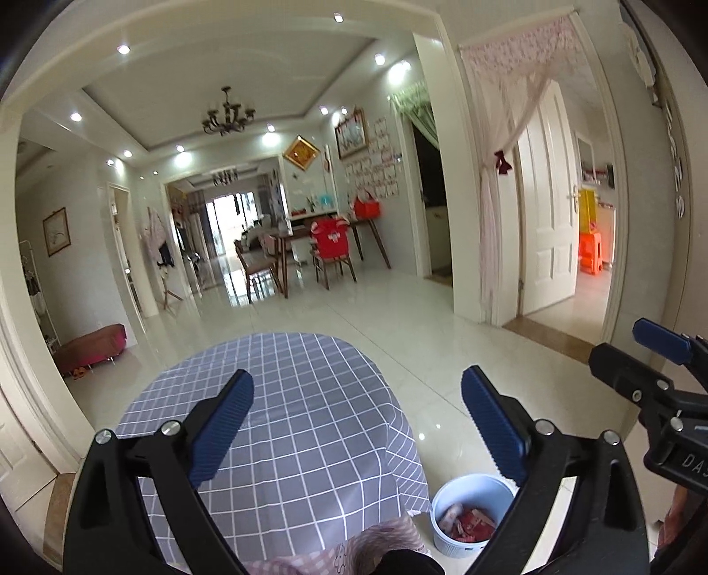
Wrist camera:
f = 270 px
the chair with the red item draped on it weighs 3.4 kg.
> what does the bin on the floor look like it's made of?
plastic, by the look of it
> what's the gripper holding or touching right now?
nothing, the jaws are open and empty
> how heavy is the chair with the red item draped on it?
it weighs 3.4 kg.
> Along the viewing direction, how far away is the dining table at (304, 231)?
317 cm
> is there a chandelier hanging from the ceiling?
yes, a dark chandelier hangs from the ceiling.
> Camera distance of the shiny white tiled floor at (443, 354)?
165 cm
